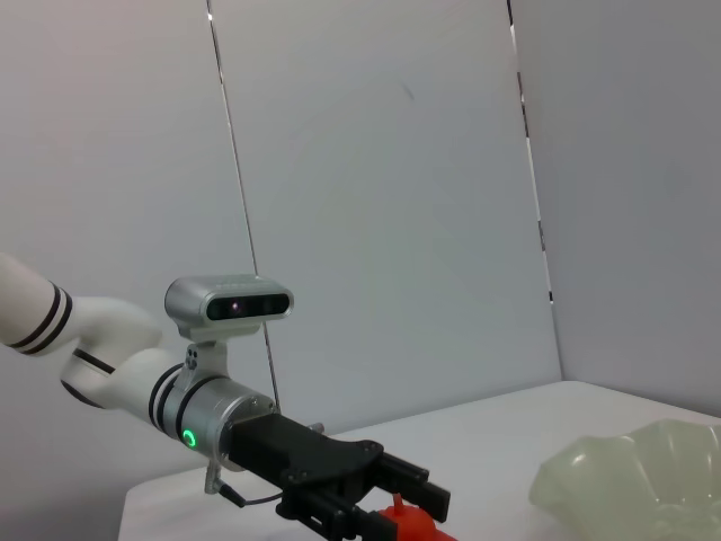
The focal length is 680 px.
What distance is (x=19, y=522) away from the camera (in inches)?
30.06

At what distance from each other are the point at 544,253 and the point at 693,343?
256 millimetres

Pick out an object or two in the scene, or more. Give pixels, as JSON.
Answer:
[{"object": "orange", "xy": [408, 526]}]

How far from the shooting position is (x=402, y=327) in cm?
89.6

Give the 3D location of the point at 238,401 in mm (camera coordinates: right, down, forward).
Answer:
(-90, 90, 475)

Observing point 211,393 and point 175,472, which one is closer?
point 211,393

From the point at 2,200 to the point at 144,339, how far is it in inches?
12.15

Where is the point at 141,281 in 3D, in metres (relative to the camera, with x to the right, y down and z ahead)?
(-0.263, 0.011, 0.795)

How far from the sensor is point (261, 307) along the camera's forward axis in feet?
1.660

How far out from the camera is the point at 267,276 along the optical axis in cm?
83.8

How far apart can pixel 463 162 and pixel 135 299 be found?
45.1cm

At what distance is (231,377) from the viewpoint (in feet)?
2.736

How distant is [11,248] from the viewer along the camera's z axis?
0.752 meters

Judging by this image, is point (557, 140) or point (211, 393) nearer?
point (211, 393)

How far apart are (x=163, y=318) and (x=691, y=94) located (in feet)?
2.031

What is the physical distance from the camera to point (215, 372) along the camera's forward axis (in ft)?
1.669

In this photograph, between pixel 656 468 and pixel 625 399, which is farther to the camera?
pixel 625 399

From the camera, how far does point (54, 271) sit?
76.6cm
